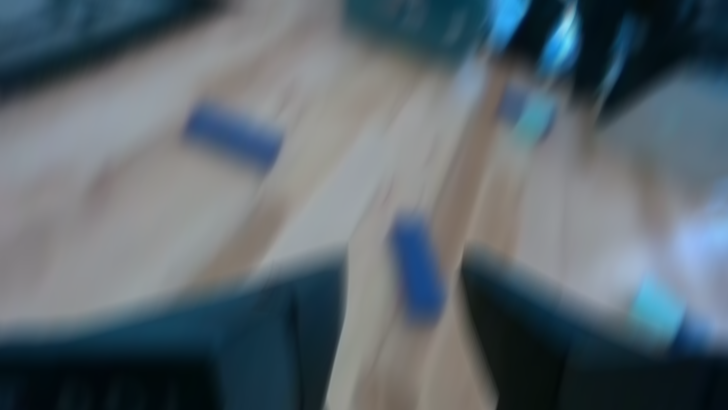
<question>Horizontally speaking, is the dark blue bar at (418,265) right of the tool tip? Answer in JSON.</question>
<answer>{"estimate": true}</answer>
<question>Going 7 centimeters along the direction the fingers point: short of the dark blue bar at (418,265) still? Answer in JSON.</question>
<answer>{"estimate": true}</answer>
